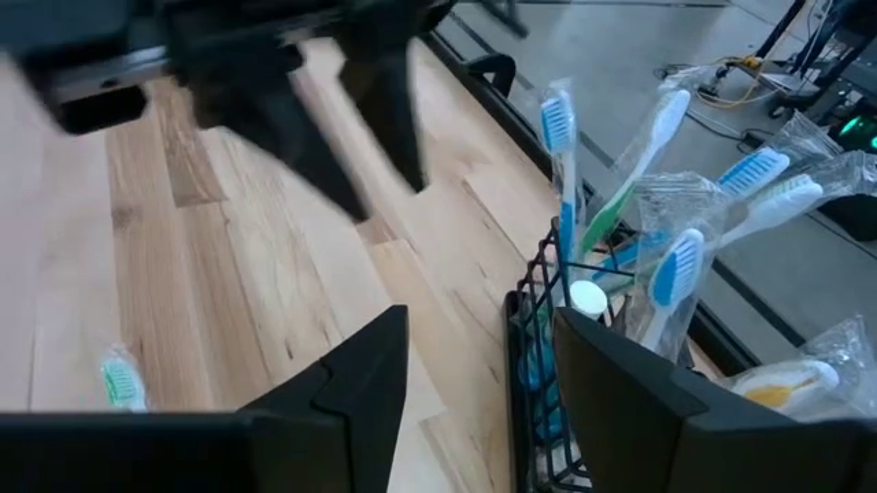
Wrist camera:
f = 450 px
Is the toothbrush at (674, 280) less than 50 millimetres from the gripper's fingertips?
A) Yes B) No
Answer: B)
